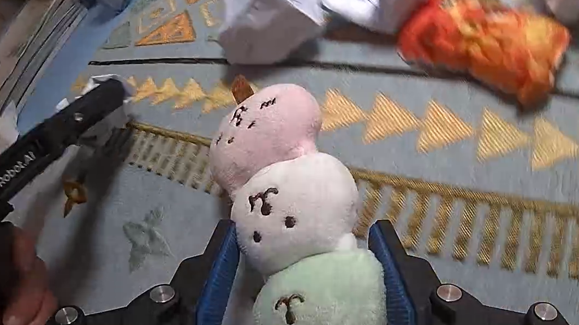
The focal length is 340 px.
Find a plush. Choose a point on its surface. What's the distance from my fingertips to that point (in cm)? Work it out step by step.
Where the fingertips would meet: pixel (303, 234), depth ≈ 12.9 cm
Plush: pixel (296, 209), depth ≈ 10.5 cm
Forward = object depth − fingertip depth = 10.5 − 12.9 = -2.4 cm
Right of the fingertips ≈ -0.3 cm
Down from the fingertips ≈ -1.5 cm
Straight-line distance = √(forward² + right² + down²) = √((-2.4)² + (-0.3)² + (-1.5)²) = 2.8 cm
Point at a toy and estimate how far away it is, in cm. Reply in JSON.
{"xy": [320, 313], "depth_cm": 8.8}
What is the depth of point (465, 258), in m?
0.112
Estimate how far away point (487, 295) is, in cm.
10.2
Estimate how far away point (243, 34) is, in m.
0.173
